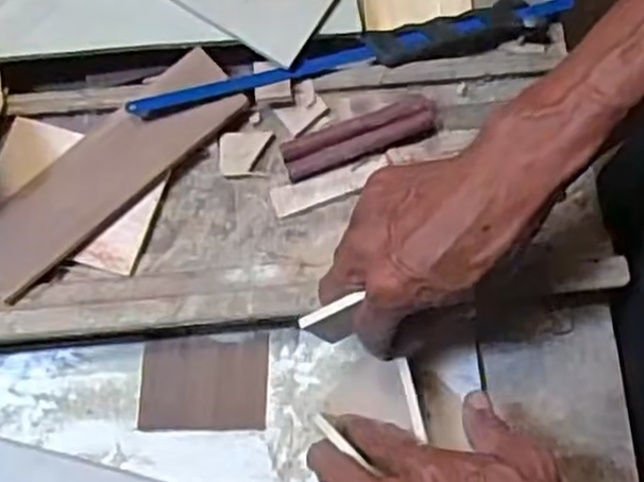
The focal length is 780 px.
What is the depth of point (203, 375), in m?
0.47
